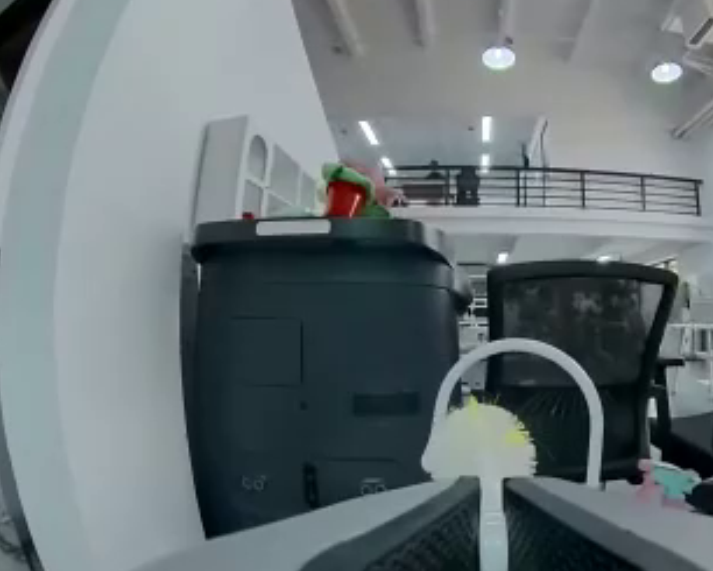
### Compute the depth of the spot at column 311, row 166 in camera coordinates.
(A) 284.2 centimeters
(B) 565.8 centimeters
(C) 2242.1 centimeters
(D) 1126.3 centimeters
A

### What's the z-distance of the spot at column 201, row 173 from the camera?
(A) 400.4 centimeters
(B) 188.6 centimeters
B

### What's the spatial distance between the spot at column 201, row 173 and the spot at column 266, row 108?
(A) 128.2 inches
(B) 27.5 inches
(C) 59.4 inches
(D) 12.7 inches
B

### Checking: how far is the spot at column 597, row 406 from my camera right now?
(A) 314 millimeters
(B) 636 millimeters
A

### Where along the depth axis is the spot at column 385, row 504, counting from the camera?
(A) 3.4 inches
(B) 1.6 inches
A

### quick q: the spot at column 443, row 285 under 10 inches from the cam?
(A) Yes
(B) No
B

